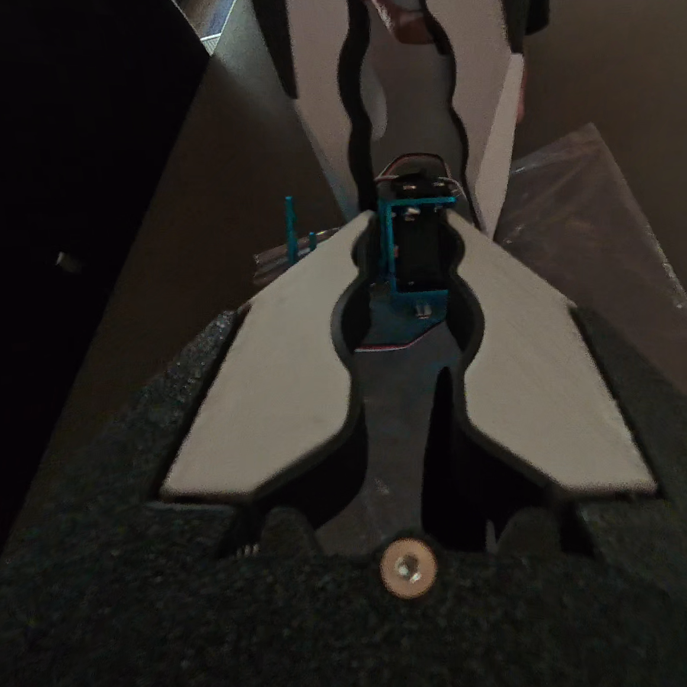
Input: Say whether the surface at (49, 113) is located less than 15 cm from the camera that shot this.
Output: No.
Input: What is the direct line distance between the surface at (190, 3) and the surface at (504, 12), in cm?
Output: Approx. 211.8 cm.
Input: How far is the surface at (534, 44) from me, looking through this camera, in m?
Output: Approx. 0.211 m.
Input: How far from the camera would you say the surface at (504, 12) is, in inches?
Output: Approx. 5.0 in.
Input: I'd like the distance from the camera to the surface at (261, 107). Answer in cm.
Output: Approx. 28.4 cm.
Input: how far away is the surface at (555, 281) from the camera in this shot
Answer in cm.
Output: Approx. 18.2 cm.
